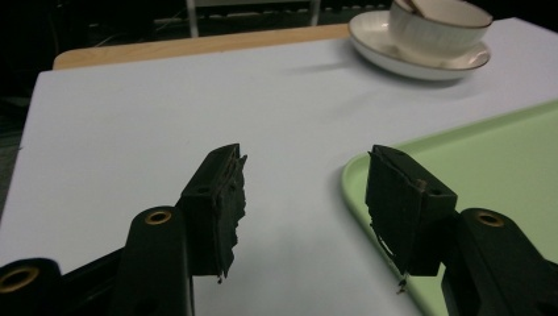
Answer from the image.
In camera coordinates, point <128, 61> has a depth of 375 mm.
From the lens, point <244, 152> is about 245 mm away.
Comparing point <9, 128> with point <466, 48>, the object at greater depth is point <9, 128>.
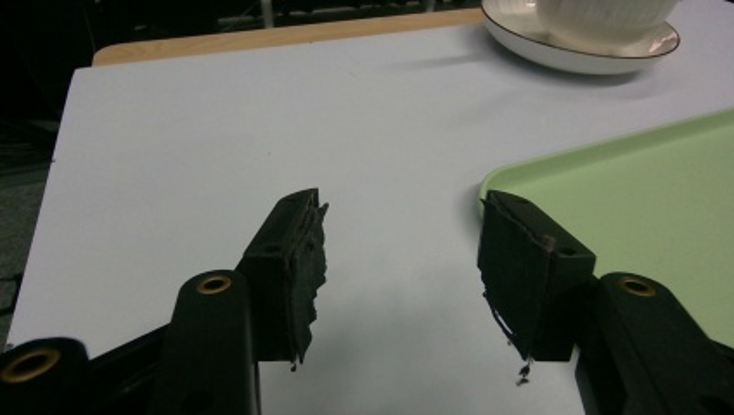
In camera coordinates, point <371, 213> has a depth of 211 mm.
From the lens, point <127, 308> is about 165 mm away.
Comparing point <632, 263> with point <515, 175>, the object at greater depth is point <515, 175>.
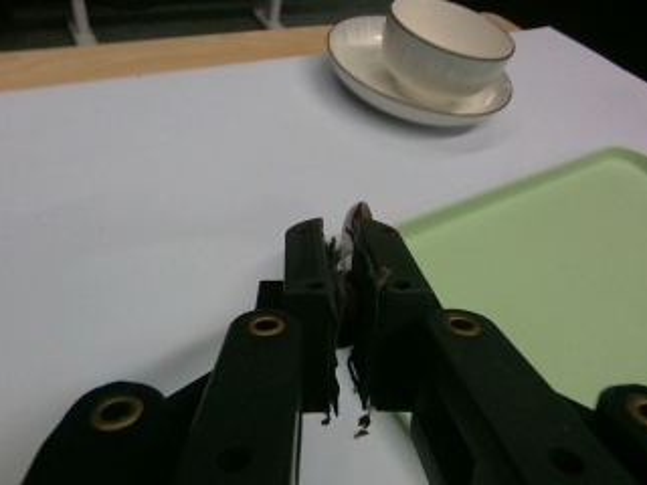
In camera coordinates, point <241, 63> has a depth of 411 mm.
From the lens, point <132, 39> is about 1585 mm away.
Comparing point <601, 93> with point <466, 158>, the object at greater depth is point <601, 93>.
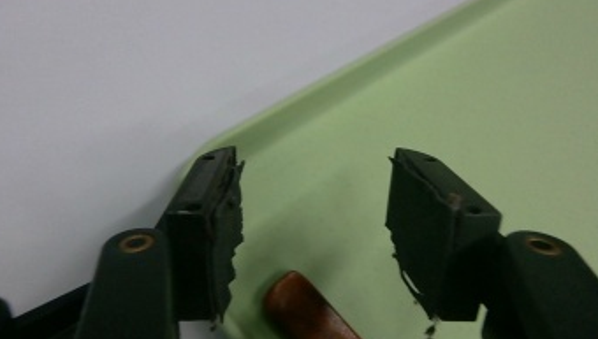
In camera coordinates, point <470, 239> has a depth of 74 mm.
From the lens, point <305, 192> is about 133 mm away.
Comparing point <41, 332> with point <502, 65>, the object at greater depth is point <502, 65>.
